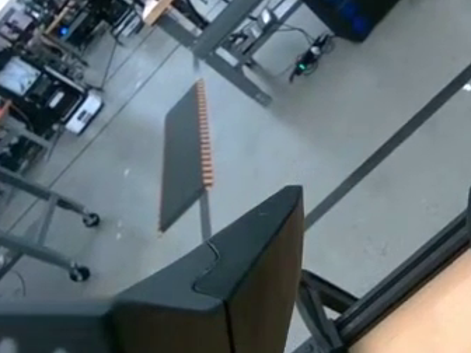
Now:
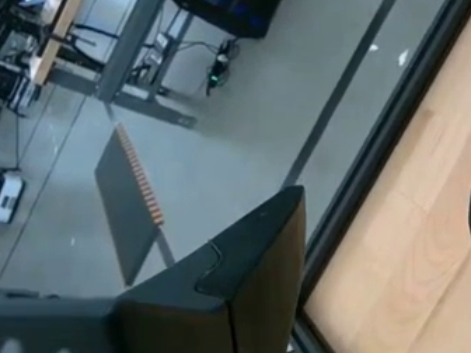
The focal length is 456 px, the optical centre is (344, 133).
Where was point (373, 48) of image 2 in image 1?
[467, 88]
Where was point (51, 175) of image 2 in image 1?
[127, 105]
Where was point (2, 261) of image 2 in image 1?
[62, 166]
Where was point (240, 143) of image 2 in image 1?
[306, 135]
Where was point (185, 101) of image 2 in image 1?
[268, 79]
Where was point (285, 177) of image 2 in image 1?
[340, 182]
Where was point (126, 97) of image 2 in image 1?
[217, 59]
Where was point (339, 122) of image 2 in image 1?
[410, 149]
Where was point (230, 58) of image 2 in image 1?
[323, 52]
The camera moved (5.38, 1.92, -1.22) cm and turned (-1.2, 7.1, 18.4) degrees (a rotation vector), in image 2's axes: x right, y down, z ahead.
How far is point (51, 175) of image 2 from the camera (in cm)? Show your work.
Same point in image 1: (127, 105)
Lens distortion: small
Corrected for the turn = (127, 105) rotated by (1.2, -7.1, -18.4) degrees = (55, 178)
Disparity in x = 55 − 51 = 4 px, too small to triangulate
Depth ≈ 448.8 cm
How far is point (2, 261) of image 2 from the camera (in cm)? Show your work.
Same point in image 1: (62, 166)
Lens distortion: too large to triangulate
Depth ≈ 478.7 cm
